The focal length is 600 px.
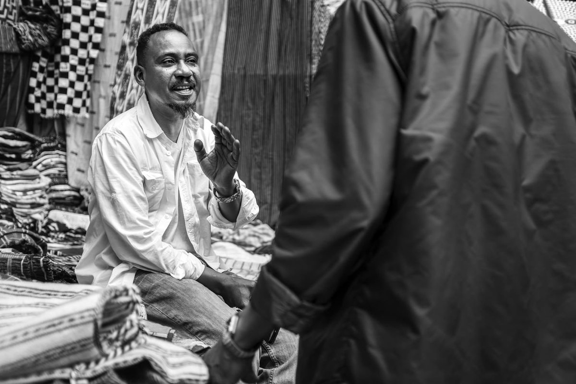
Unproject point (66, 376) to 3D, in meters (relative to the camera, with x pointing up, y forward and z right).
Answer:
(-0.34, 1.11, -0.41)

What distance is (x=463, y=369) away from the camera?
44.4 inches

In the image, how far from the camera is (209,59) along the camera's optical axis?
4.40 meters

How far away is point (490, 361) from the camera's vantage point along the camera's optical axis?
116 cm

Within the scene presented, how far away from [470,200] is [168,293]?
149cm

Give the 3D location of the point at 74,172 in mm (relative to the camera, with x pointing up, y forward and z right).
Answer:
(149, 4508, -1596)

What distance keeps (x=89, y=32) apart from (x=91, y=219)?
2.40 metres

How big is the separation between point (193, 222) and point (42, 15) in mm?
2574

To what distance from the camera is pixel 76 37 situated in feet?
14.4

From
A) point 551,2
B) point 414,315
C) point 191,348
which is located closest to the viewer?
point 414,315

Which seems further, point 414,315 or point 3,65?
point 3,65

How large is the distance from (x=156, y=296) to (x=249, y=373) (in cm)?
105

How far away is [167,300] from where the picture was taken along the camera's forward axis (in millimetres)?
2311

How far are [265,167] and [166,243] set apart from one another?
2061 millimetres

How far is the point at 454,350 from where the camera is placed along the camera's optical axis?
111cm

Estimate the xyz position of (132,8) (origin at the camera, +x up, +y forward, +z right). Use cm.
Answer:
(129, 424, -109)

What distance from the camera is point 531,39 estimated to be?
46.7 inches

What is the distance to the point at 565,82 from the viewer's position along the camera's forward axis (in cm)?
121

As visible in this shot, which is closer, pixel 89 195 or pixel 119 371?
pixel 119 371

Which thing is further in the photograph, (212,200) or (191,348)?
(212,200)

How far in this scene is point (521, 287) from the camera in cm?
116

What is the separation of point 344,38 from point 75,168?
3787 millimetres

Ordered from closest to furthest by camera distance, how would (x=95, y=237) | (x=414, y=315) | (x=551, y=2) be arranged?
(x=414, y=315), (x=95, y=237), (x=551, y=2)
